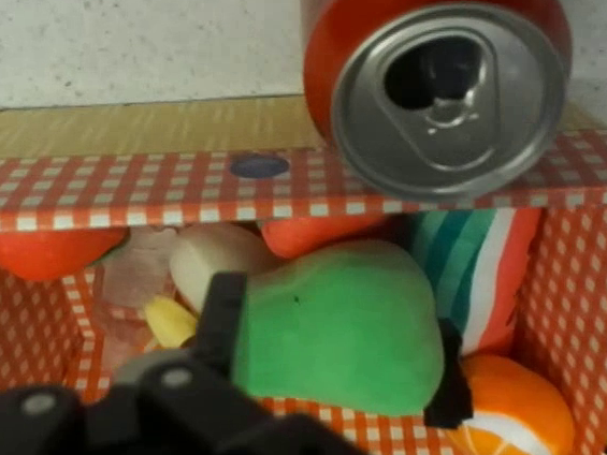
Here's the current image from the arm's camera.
When the checked basket seen at x=96, y=193 and point x=204, y=267 are compared by distance to the camera, the closer is the checked basket seen at x=96, y=193.
Looking at the toy orange seen at x=520, y=407 and point x=376, y=31, what sits nearer the lens is point x=376, y=31.
The range from the camera to point x=138, y=220 is 232mm.
In camera coordinates, point x=577, y=114 has a depth of 286mm.
Of the two, point x=412, y=379 and point x=416, y=190, the farther is point x=412, y=379.
Point x=133, y=146 has a depth from the camera of 272mm.
